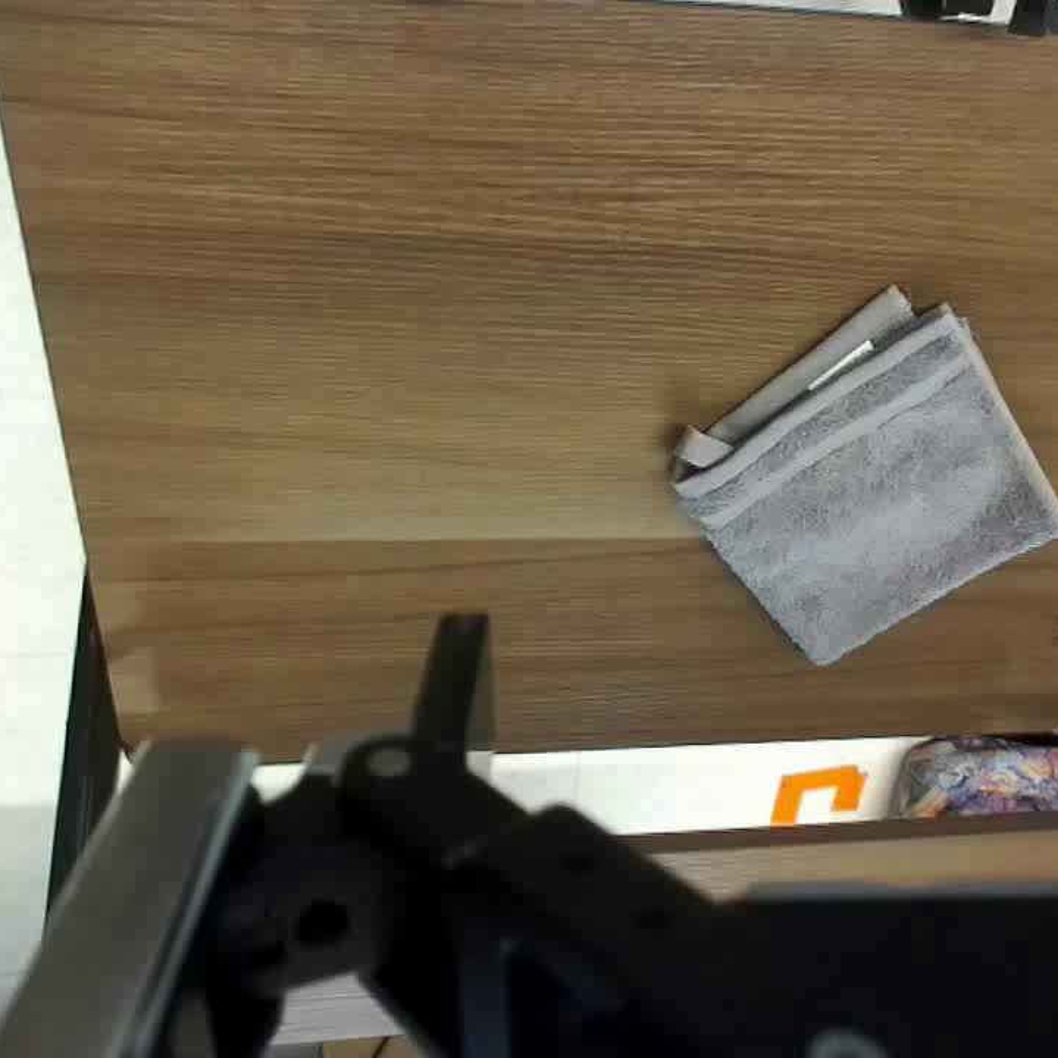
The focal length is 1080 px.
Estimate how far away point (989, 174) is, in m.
0.53
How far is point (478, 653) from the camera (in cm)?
14.2
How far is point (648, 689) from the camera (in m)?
0.69
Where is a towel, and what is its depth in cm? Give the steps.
Pixel: (879, 485)
Endpoints: (729, 568), (1008, 412)
Span in the image = sqrt((1008 - 729)**2 + (568 - 412)**2) = 320 px
Real span ~ 17.7 cm
Distance from the camera = focal length * real span / span in the image = 1080 * 17.7 / 320 = 59.7 cm
